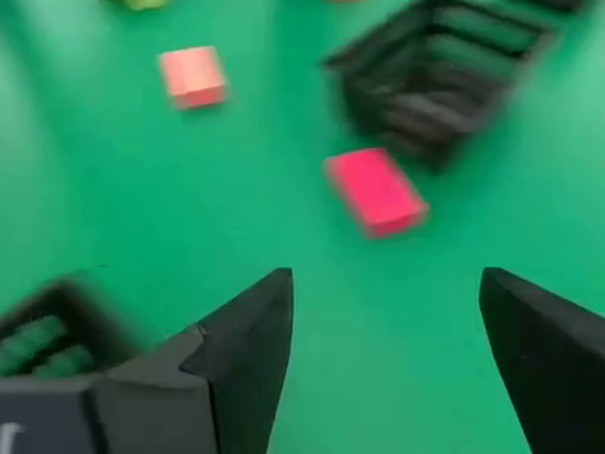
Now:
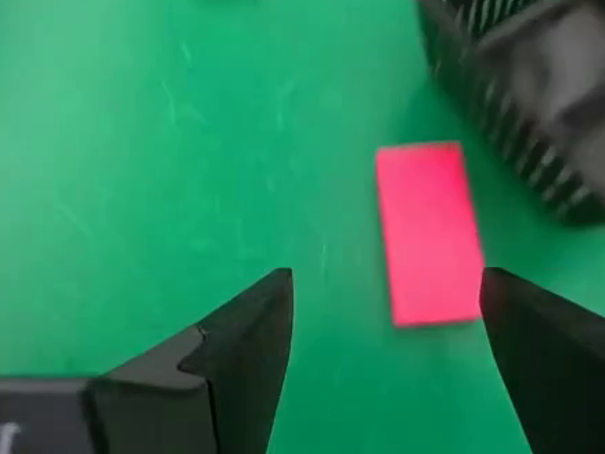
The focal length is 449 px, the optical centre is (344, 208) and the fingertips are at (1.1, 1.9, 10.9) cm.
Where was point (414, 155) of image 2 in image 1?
[355, 155]
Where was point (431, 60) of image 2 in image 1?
[349, 114]
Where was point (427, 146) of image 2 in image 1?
[362, 150]
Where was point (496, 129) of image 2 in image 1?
[399, 132]
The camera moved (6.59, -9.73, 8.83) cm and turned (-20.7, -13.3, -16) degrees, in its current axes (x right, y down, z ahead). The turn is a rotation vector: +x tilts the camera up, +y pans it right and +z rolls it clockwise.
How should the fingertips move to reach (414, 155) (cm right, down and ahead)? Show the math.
Match in image 1: (355, 155)
Lens distortion: small
With the camera's turn undone = (355, 155) rotated by (20.7, 13.3, 16) degrees = (511, -7)
Parallax in y = -7 − 155 = -162 px
Pixels from centre = -7 − 208 = -215 px
Depth = (focal length × move down − pixels from centre × move ahead) / parallax = (449 × (-9.73) − (-215) × 8.83) / (-162) = (-4368.77 − (-1898.45)) / (-162) = -2470.32 / (-162) = 15.2 cm
Right of the camera = (x − centre x) × depth / focal length = (414 − 344) × 15.2 / 449 = 2.4 cm
Down from the camera = (y − centre y) × depth / focal length = (155 − 208) × 15.2 / 449 = -1.8 cm
Offset = (right, down, depth) − fingertips = (2.4, -1.8, 15.2) − (1.1, 1.9, 10.9) = (1.3, -3.7, 4.3) cm
Between the fingers? no
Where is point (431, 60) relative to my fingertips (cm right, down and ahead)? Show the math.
Match in image 1: (349, 114)
Lens distortion: small
With the camera's turn undone = (349, 114) rotated by (20.7, 13.3, 16) degrees = (522, -62)
Parallax in y = -62 − 60 = -122 px
Pixels from centre = -62 − 208 = -270 px
Depth = (focal length × move down − pixels from centre × move ahead) / parallax = (449 × (-9.73) − (-270) × 8.83) / (-122) = (-4368.77 − (-2384.1)) / (-122) = -1984.67 / (-122) = 16.3 cm
Right of the camera = (x − centre x) × depth / focal length = (431 − 344) × 16.3 / 449 = 3.2 cm
Down from the camera = (y − centre y) × depth / focal length = (60 − 208) × 16.3 / 449 = -5.4 cm
Offset = (right, down, depth) − fingertips = (3.2, -5.4, 16.3) − (1.1, 1.9, 10.9) = (2.1, -7.3, 5.4) cm
Between the fingers? no
